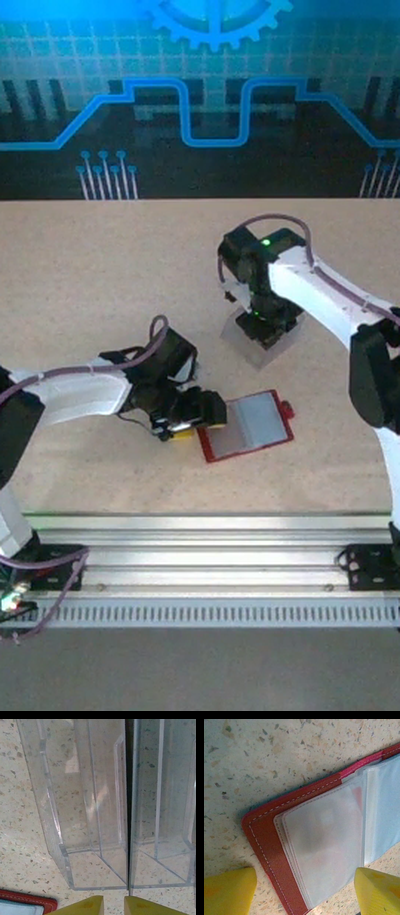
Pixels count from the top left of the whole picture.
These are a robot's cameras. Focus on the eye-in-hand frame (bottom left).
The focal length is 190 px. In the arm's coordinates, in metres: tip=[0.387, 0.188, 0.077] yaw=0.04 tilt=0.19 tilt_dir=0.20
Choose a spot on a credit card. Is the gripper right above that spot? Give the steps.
Credit card: pixel (129, 793)
Where the gripper would land: (98, 844)
Error right in the picture: about 0.024 m
Error up in the picture: about 0.040 m
Picture right, in the arm's axes = (cos(yaw), sin(yaw)) = (cos(0.04), sin(0.04)) = (0.999, 0.040)
Picture up, in the arm's axes = (-sin(yaw), cos(yaw)) = (-0.040, 0.999)
Move = error right * picture right + error up * picture up = 0.024 * (0.999, 0.040) + 0.040 * (-0.040, 0.999) = (0.022, 0.041) m
New position = tip + move = (0.387, 0.188) + (0.022, 0.041) = (0.409, 0.229) m
Distance to move = sqrt(0.022^2 + 0.041^2) = 0.047 m
Lined up (within 0.02 m)? 0.047 >= 0.02, so no
